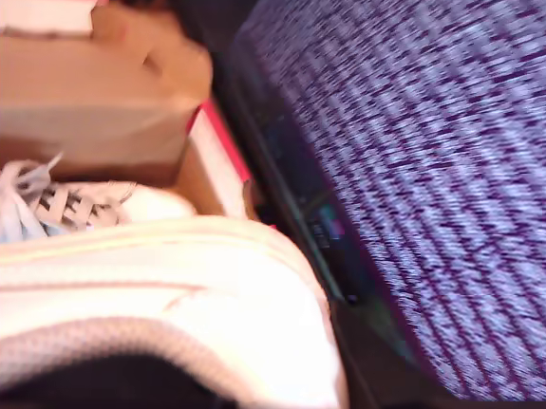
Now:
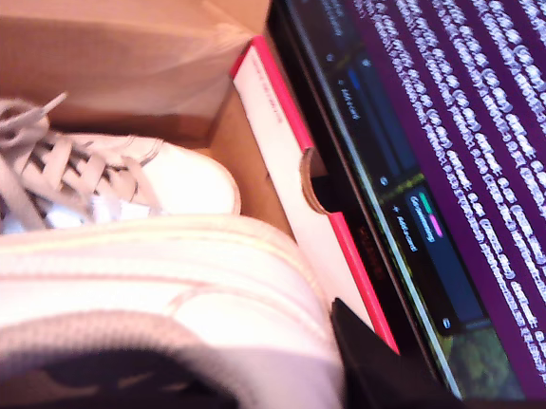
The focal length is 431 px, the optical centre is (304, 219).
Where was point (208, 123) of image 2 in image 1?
[172, 168]
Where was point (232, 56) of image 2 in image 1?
[186, 117]
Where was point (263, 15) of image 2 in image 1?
[208, 86]
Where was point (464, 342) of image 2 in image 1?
[366, 309]
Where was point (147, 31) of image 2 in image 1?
[120, 105]
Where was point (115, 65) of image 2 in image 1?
[97, 131]
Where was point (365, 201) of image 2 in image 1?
[291, 216]
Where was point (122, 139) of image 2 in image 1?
[104, 184]
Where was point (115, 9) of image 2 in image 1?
[95, 90]
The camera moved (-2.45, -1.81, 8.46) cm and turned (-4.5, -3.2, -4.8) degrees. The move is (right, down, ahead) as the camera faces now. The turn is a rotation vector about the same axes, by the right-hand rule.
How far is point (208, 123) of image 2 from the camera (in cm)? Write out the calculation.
In image 1: (172, 168)
Lens distortion: small
Corrected for the turn = (172, 168) rotated by (4.5, 3.2, 4.8) degrees = (202, 124)
Parallax in x = 202 - 208 = -6 px, too small to triangulate
Depth by eye ≈ 32.5 cm
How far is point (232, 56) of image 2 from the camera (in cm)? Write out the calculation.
In image 1: (186, 117)
Lens distortion: small
Corrected for the turn = (186, 117) rotated by (4.5, 3.2, 4.8) degrees = (220, 73)
Parallax in y = 73 - 56 = 17 px
Pixels from centre = 73 - 219 = -146 px
Depth = (focal length × move down - pixels from centre × move ahead) / parallax = (431 × (-1.81) - (-146) × 8.46) / 17 = (-780.11 - (-1235.16)) / 17 = 455.05 / 17 = 26.8 cm
